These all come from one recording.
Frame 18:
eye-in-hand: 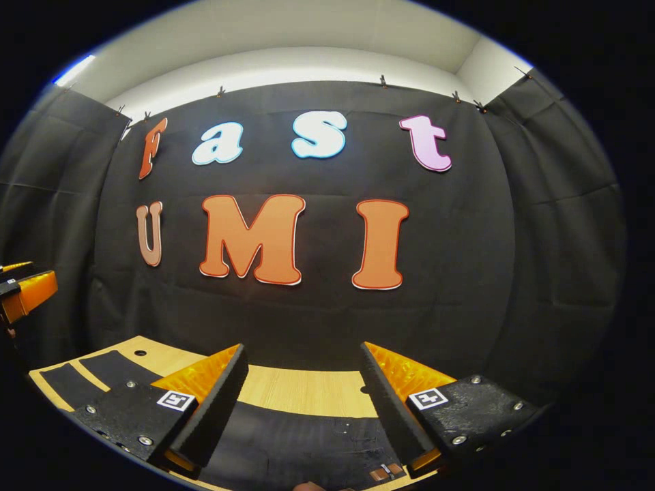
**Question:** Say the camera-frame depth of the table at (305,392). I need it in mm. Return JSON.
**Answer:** {"value_mm": 528}

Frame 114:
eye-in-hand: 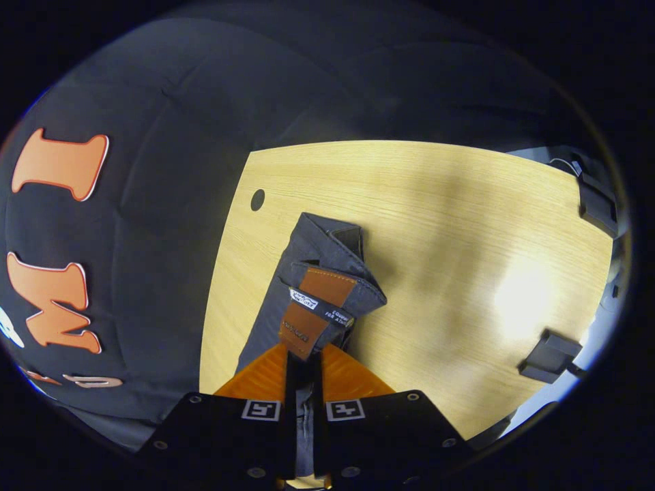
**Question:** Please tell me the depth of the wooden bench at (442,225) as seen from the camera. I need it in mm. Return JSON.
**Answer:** {"value_mm": 223}

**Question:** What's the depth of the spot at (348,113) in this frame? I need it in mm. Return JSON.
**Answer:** {"value_mm": 556}

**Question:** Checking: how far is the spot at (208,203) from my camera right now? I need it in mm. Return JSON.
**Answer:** {"value_mm": 489}

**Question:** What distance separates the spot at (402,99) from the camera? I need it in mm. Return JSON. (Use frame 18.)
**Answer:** {"value_mm": 635}

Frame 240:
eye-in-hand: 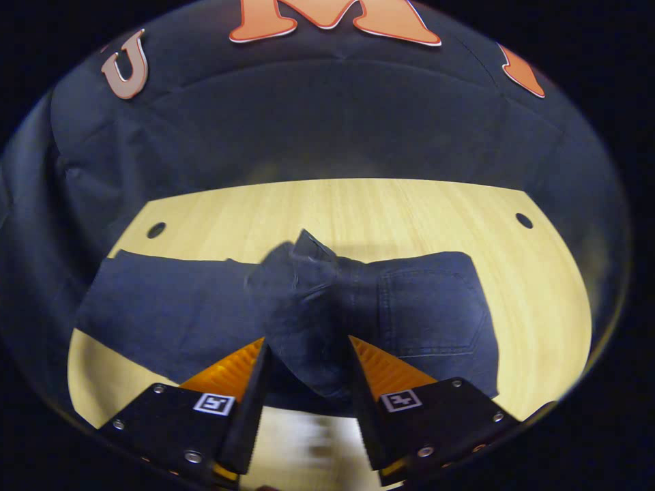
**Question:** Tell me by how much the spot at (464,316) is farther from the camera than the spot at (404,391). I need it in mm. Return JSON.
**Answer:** {"value_mm": 143}

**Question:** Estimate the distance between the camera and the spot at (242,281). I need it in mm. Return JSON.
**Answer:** {"value_mm": 284}

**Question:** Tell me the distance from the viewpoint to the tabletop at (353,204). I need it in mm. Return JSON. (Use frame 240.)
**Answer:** {"value_mm": 427}

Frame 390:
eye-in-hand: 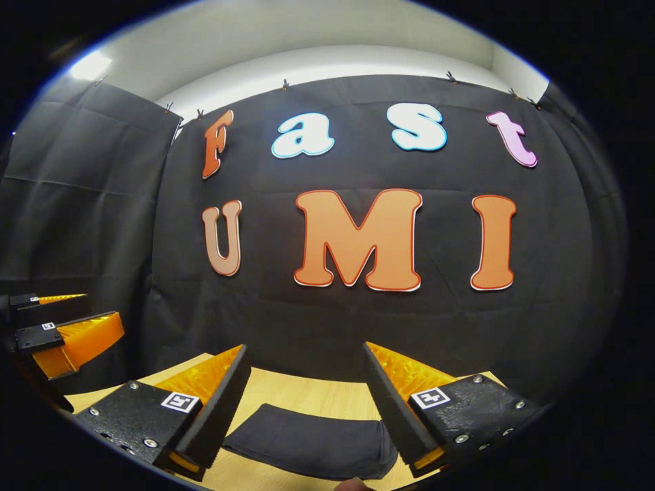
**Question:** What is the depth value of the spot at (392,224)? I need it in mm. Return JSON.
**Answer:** {"value_mm": 565}

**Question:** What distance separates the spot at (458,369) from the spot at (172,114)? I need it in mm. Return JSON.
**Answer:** {"value_mm": 1870}

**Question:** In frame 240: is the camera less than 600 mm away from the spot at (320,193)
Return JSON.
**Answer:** {"value": true}

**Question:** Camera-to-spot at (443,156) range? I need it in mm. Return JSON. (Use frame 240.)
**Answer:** {"value_mm": 399}

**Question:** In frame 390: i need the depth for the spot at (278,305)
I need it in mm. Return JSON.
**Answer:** {"value_mm": 650}

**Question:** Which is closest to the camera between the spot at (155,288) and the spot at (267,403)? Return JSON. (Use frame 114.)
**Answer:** {"value": "spot at (267,403)"}

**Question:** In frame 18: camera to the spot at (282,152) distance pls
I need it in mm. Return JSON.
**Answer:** {"value_mm": 641}

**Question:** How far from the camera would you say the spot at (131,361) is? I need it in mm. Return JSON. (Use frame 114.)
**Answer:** {"value_mm": 395}

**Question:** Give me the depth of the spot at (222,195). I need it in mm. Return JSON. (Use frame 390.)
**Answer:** {"value_mm": 740}

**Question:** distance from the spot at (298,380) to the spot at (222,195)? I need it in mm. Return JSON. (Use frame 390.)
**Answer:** {"value_mm": 810}

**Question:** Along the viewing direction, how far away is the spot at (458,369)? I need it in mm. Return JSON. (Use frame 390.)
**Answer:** {"value_mm": 508}

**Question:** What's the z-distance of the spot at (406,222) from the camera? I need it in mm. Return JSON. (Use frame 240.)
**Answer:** {"value_mm": 385}

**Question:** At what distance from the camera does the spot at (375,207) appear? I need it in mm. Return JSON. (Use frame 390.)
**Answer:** {"value_mm": 576}

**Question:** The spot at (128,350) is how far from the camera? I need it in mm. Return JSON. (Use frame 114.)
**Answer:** {"value_mm": 386}

